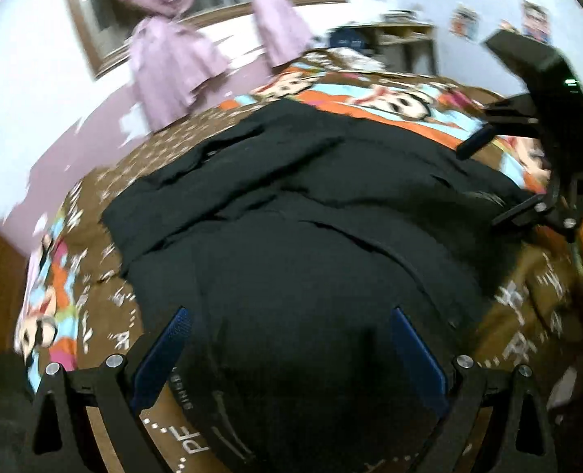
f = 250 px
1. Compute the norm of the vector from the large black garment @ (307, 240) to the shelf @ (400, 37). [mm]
1807mm
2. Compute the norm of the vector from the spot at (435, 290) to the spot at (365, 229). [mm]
89mm
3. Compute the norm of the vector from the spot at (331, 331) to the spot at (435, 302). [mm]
88mm
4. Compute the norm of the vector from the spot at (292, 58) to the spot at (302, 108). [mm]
960mm
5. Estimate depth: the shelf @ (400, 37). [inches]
45.9in
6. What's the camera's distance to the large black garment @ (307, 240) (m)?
0.230m
